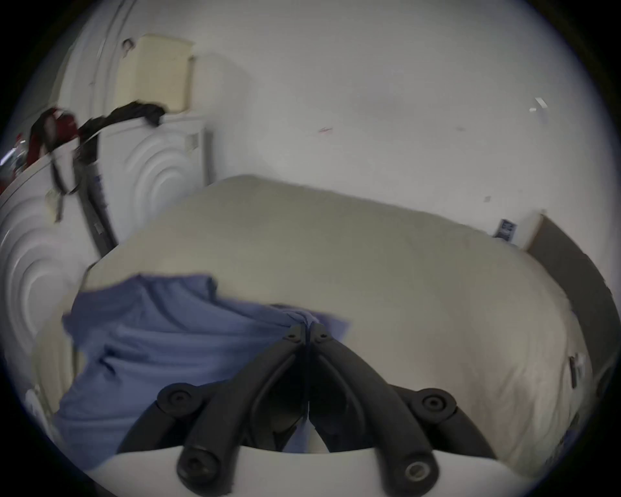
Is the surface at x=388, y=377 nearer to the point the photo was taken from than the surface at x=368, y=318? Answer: Yes
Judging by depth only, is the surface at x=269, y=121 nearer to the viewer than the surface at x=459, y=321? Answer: No
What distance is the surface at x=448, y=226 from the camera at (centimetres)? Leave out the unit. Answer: 70.9
